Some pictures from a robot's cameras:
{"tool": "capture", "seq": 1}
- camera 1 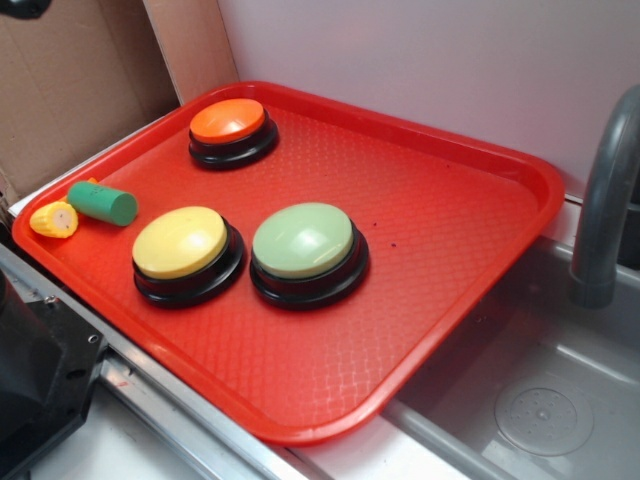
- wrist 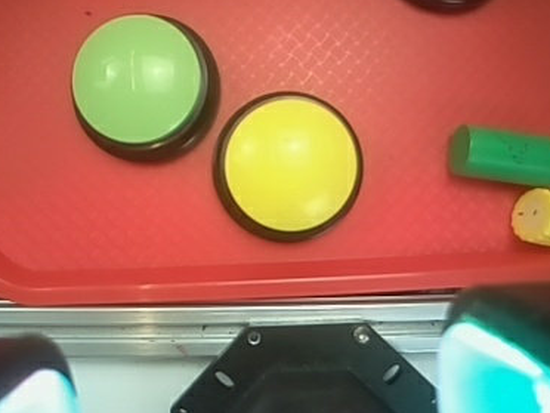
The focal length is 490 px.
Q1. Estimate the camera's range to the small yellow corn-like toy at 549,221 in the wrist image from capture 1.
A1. 27.7 cm

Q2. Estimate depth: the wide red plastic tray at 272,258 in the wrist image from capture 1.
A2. 29.4 cm

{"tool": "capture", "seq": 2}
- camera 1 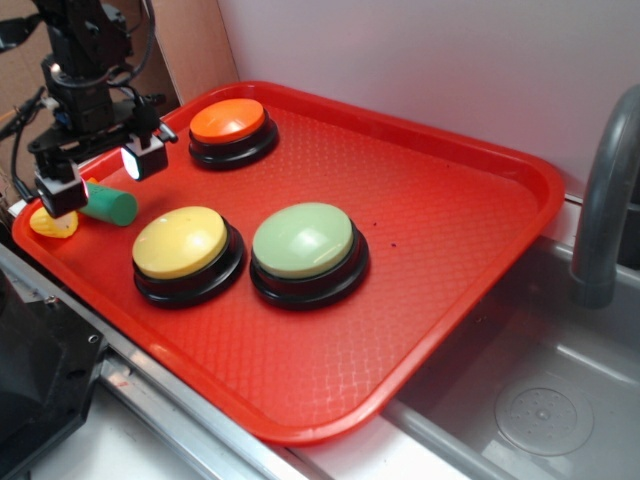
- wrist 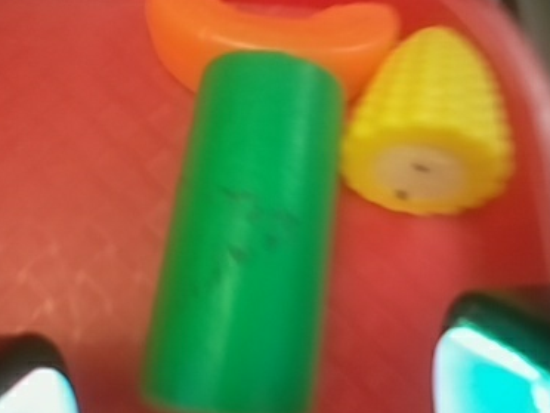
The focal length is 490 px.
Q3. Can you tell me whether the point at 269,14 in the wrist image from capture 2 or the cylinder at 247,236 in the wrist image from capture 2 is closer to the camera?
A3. the cylinder at 247,236 in the wrist image from capture 2

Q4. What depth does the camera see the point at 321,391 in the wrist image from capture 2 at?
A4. 10.1 cm

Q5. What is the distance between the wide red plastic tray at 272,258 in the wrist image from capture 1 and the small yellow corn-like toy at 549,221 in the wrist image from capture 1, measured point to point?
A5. 16.1 cm

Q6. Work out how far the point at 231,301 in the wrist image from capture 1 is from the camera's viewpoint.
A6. 28.7 cm

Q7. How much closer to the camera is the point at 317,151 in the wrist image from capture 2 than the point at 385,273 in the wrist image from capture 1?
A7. 19.5 cm

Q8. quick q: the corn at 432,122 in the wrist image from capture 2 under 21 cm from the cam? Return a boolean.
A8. true

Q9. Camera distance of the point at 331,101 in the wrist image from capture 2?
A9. 9.8 cm

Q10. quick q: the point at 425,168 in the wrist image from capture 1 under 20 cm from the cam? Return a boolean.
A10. false

